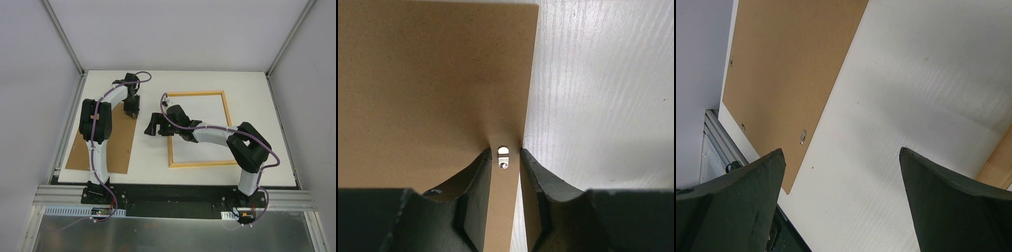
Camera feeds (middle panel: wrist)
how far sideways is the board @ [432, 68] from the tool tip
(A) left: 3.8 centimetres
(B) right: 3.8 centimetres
(A)
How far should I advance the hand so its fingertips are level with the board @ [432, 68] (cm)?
1.4 centimetres.
